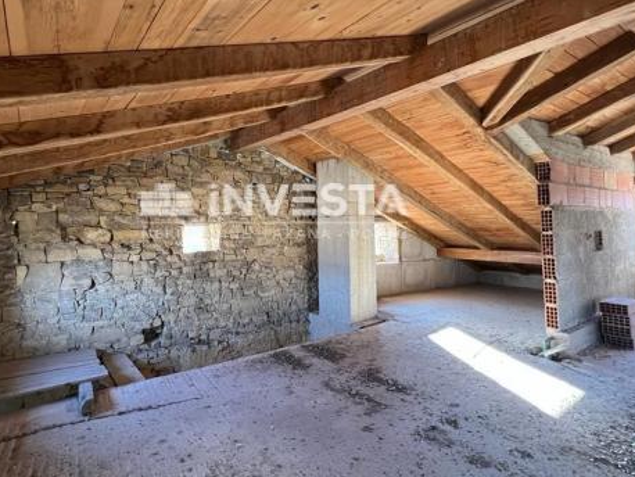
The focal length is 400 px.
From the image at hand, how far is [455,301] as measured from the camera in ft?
22.5

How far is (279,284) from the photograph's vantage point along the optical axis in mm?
5721

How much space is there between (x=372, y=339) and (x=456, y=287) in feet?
12.7

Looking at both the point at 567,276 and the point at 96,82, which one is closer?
the point at 96,82

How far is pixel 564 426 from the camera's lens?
303cm

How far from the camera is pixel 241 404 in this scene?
319 cm

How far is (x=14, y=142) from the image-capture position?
2087mm

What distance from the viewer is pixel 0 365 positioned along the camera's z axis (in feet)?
11.4

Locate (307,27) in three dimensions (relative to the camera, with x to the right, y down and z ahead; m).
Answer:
(-0.05, -0.95, 1.74)

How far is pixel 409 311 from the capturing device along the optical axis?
20.2ft

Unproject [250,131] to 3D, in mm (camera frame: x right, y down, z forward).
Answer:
(-803, -1269, 4559)

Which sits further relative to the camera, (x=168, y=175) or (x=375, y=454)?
(x=168, y=175)

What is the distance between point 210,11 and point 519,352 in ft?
14.4

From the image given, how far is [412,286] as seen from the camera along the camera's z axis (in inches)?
301

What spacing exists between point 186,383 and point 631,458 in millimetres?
3112

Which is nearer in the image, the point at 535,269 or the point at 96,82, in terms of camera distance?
the point at 96,82

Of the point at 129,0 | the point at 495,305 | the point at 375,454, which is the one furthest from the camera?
the point at 495,305

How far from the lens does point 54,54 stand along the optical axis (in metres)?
1.38

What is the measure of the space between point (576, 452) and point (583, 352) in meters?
2.20

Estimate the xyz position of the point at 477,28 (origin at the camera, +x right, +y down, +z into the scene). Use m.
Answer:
(0.84, -1.13, 2.17)

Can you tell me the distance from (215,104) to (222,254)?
2.72 m

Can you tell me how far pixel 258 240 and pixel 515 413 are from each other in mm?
3434

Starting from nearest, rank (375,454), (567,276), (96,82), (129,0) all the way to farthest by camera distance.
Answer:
(129,0)
(96,82)
(375,454)
(567,276)
